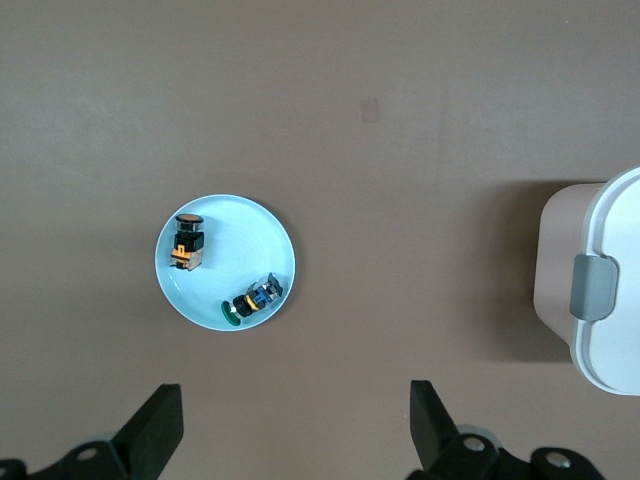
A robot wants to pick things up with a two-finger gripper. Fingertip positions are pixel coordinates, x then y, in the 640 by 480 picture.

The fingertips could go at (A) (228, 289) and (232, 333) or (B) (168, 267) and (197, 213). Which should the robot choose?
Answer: A

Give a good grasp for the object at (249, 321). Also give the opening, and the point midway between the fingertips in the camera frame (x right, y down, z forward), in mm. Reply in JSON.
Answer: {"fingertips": [[251, 272], [255, 330]], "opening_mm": 82, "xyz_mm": [-94, 79, 529]}

